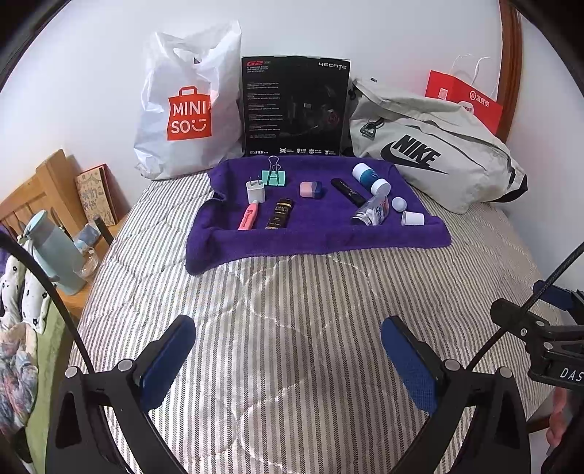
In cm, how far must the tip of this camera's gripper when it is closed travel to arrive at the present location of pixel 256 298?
12.3

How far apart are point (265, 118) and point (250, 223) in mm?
254

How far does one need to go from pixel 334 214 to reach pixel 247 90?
0.30m

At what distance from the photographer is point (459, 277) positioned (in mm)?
264

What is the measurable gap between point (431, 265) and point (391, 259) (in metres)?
0.07

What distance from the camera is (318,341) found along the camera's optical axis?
21.3cm

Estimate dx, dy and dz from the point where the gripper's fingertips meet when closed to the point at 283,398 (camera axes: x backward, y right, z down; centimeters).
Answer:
(-4.3, -0.5, 9.8)

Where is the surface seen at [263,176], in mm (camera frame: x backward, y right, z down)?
(-378, -45, -136)

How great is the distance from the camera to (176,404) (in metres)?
0.16

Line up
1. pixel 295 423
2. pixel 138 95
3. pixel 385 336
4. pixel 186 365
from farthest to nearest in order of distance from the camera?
pixel 138 95 > pixel 186 365 > pixel 295 423 > pixel 385 336

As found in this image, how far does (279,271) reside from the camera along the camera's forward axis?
27.2 cm

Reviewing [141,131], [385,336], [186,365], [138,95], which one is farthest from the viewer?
[138,95]

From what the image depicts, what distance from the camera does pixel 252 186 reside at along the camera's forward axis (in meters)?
0.34

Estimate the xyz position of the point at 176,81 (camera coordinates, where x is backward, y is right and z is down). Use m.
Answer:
(-0.277, -0.202, -0.309)

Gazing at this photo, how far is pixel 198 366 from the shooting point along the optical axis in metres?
0.19

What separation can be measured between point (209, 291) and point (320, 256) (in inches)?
5.69

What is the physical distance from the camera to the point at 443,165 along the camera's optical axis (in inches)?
12.80

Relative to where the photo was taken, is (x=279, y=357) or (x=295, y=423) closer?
(x=295, y=423)

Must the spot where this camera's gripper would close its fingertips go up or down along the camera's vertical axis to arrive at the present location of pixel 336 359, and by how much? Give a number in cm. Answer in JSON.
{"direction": "down", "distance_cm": 7.0}

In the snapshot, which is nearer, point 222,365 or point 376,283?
point 222,365

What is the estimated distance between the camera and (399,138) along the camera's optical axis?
36.5 centimetres

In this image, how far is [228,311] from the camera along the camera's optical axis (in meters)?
0.23

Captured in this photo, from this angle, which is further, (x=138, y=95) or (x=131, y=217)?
(x=138, y=95)

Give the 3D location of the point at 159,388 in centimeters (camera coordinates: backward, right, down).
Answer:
(-6.4, -5.0, 5.2)

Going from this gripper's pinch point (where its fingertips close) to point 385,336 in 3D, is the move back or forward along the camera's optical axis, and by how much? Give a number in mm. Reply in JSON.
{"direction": "back", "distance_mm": 28}

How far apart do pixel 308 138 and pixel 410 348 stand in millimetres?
460

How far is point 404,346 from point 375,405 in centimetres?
13.6
